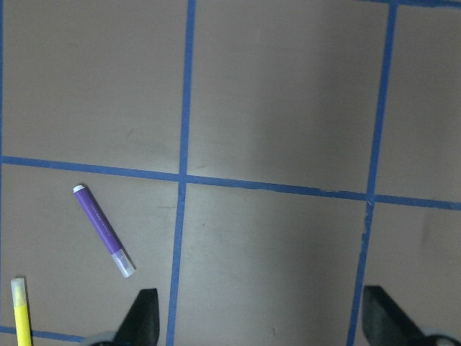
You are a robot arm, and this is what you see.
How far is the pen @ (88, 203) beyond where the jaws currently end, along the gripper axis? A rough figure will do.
Around 27 cm to go.
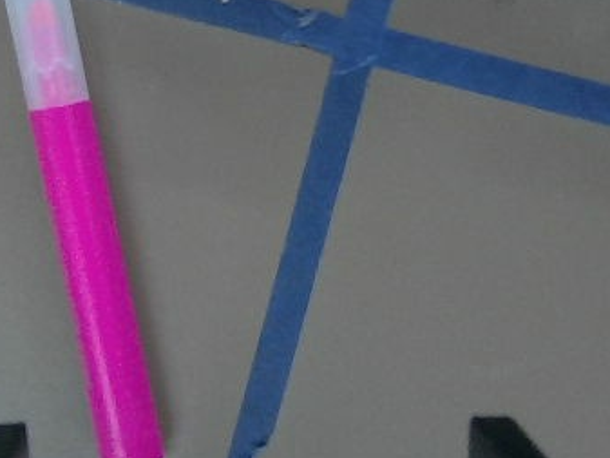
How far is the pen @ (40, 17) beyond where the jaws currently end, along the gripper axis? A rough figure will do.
Around 5 cm to go.
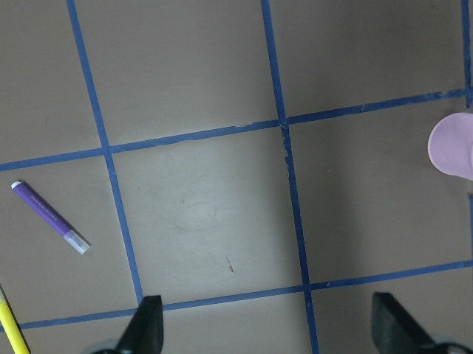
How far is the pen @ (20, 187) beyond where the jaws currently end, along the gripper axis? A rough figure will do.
Around 31 cm to go.
